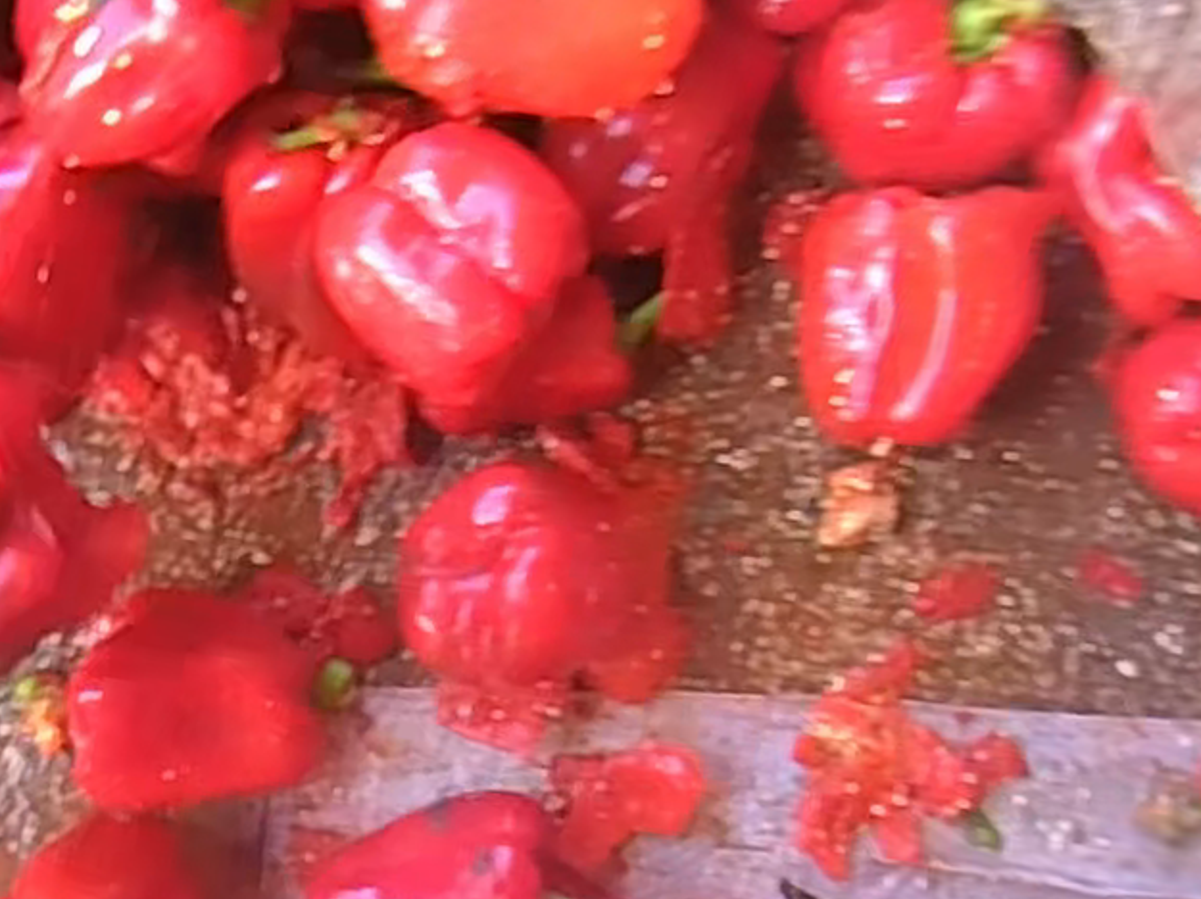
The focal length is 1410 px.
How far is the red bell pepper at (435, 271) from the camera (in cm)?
52.6
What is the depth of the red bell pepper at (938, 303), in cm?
55.2
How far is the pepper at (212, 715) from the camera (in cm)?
57.0
